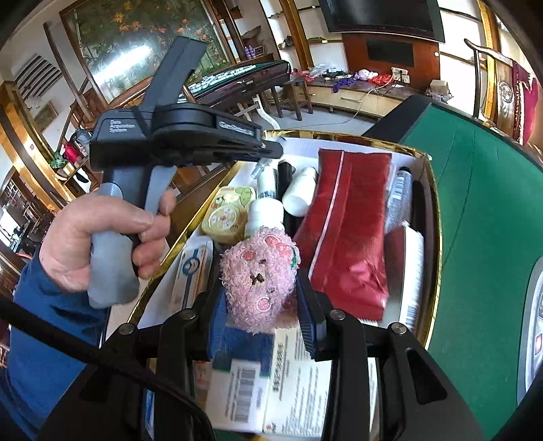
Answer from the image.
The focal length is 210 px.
200 mm — is pixel (x=91, y=208) closer than that to the camera?
Yes
200 mm — is pixel (x=350, y=290) closer than that to the camera?
Yes
60 mm — is pixel (x=141, y=126) closer than that to the camera?
No
200 mm — is pixel (x=172, y=106) closer than that to the camera?
Yes
200 mm — is pixel (x=183, y=117) closer than that to the camera?
Yes
1000 mm — is pixel (x=284, y=106) closer than that to the camera?
No
